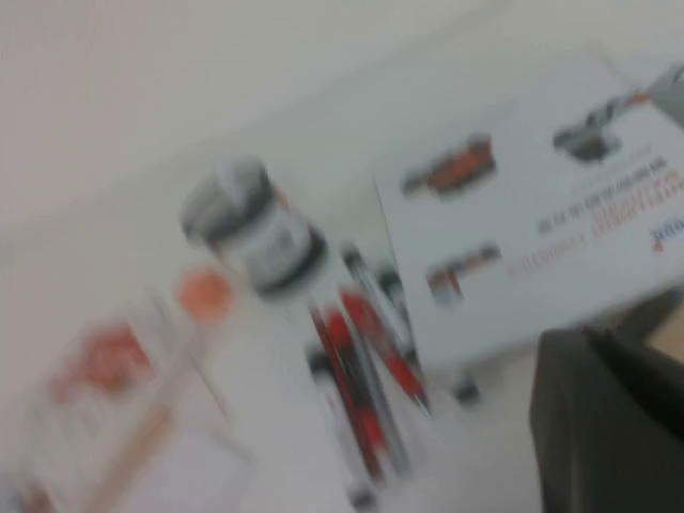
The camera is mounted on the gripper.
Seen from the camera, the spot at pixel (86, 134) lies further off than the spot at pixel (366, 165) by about 23.6cm.
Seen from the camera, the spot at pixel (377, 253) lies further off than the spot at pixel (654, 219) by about 15.3cm.
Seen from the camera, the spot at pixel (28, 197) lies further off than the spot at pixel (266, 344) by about 47.3cm.
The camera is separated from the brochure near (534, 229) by 46.3cm.
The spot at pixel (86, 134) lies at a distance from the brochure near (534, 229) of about 68.4cm.
